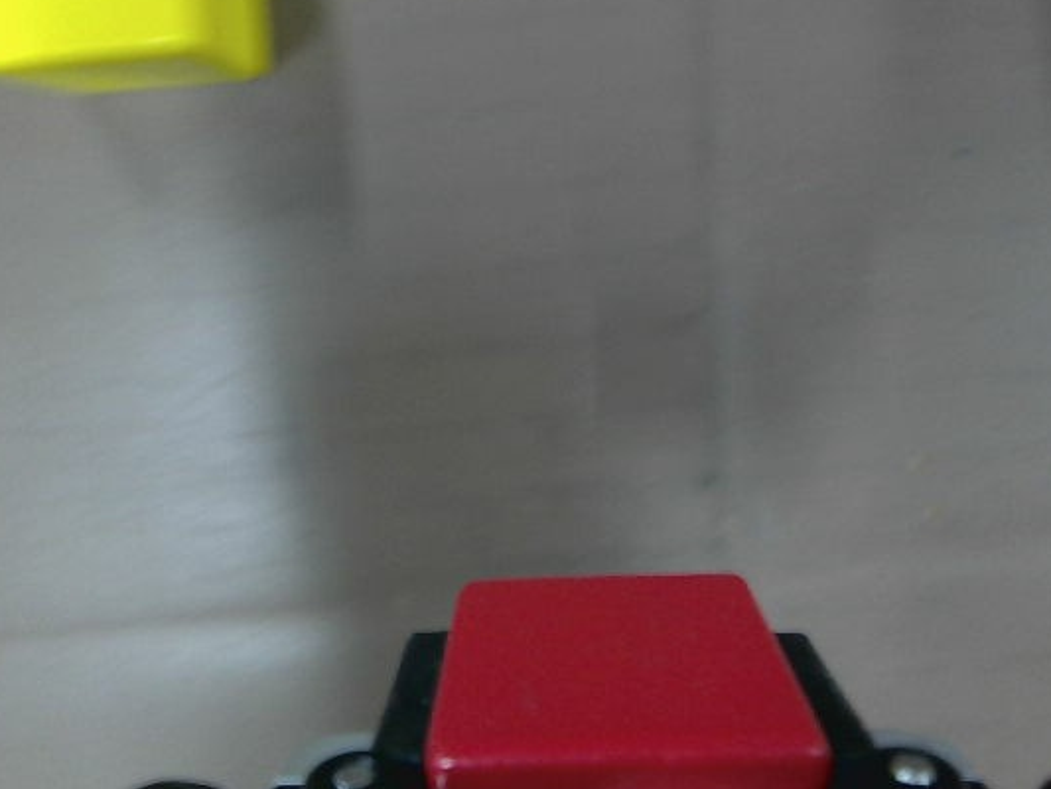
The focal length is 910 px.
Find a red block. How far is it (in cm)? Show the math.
Position in the image: (610, 699)
Opposite edges: (436, 699), (805, 699)
Size in pixels = 805 - 436 = 369 px
Real size: about 4.7 cm
Distance from the camera = focal length * real size / size in pixels = 910 * 4.7 / 369 = 11.6 cm
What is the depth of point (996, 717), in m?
0.256
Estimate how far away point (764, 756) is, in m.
0.109
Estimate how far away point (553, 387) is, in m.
0.241
